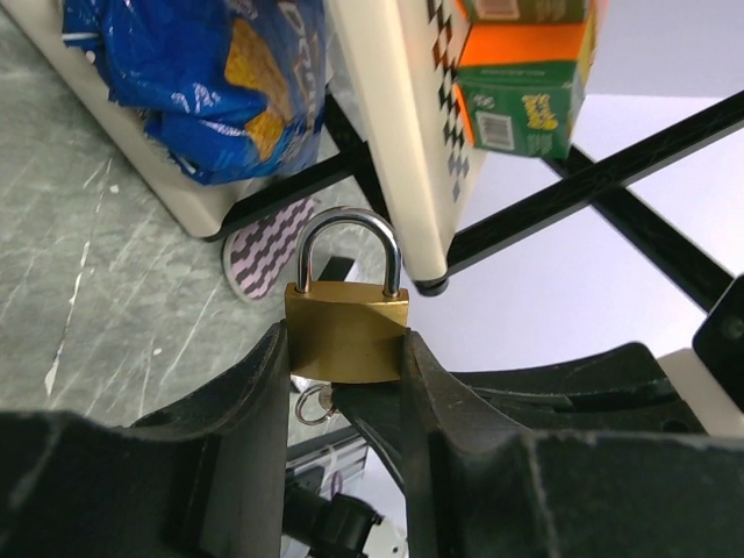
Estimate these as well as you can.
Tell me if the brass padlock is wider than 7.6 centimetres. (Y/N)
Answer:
N.
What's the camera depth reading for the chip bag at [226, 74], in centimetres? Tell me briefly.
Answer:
The chip bag at [226, 74] appears at a camera distance of 26.6 centimetres.
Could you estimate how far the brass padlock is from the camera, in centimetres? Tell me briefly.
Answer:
The depth of the brass padlock is 13.6 centimetres.
